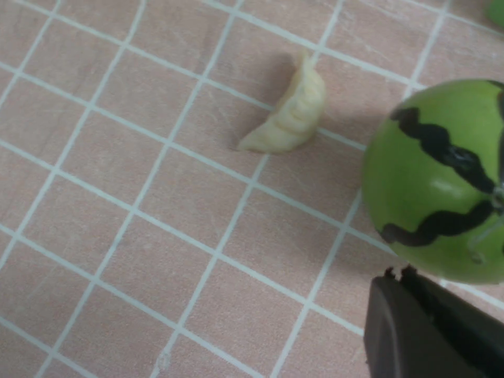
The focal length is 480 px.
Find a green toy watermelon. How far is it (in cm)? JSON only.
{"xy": [449, 175], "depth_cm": 15.5}
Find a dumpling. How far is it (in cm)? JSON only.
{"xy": [283, 133], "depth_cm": 22.2}
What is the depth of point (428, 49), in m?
0.238
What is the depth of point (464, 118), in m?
0.157
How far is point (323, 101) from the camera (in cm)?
22.5
